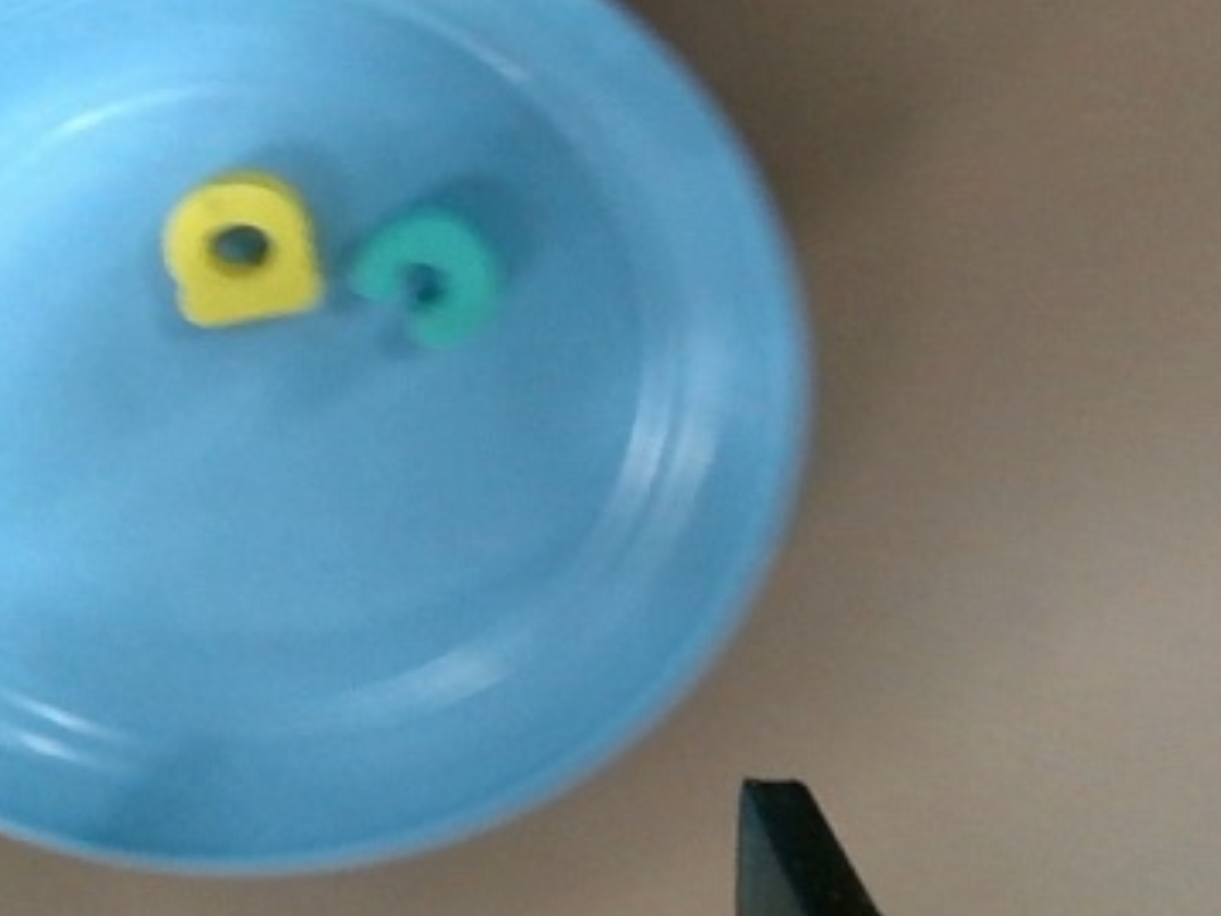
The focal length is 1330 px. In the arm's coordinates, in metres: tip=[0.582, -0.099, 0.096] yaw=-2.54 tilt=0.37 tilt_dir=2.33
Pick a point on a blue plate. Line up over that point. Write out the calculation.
Blue plate: pixel (299, 593)
Going straight down, the gripper lands at: (347, 418)
Error right in the image ≈ -0.011 m
Error up in the image ≈ -0.039 m
Image right, in the arm's axes = (cos(yaw), sin(yaw)) = (cos(-2.54), sin(-2.54)) = (-0.824, -0.566)
Image up, in the arm's axes = (-sin(yaw), cos(yaw)) = (0.566, -0.824)
Move = error right · image right + error up · image up = -0.011 · (-0.824, -0.566) + (-0.039) · (0.566, -0.824) = (-0.013, 0.038) m
Goal = tip + move = (0.582, -0.099) + (-0.013, 0.038) = (0.569, -0.061) m
Distance to move = √((-0.013)² + 0.038²) = 0.040 m
Lined up already (within 0.02 m)? 0.040 ≥ 0.02, so no
